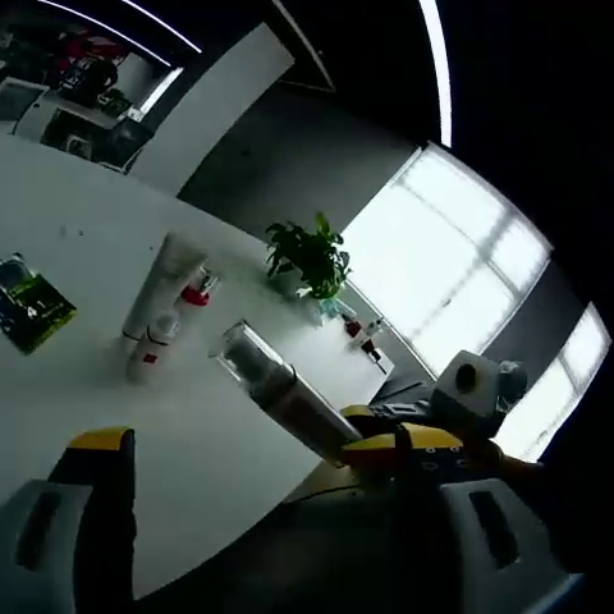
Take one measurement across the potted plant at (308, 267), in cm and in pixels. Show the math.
Real size ~ 32.5 cm
Endpoints: (298, 226), (316, 298)
Size in pixels = sqrt((316 - 298)**2 + (298 - 226)**2) = 74 px
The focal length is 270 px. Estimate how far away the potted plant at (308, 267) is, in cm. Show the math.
Distance from the camera = focal length * real size / size in pixels = 270 * 32.5 / 74 = 118.6 cm
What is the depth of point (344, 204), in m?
2.555
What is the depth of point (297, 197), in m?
2.819
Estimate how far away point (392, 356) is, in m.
2.234
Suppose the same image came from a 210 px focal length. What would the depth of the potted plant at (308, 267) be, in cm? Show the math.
Distance from the camera = focal length * real size / size in pixels = 210 * 32.5 / 74 = 92.2 cm
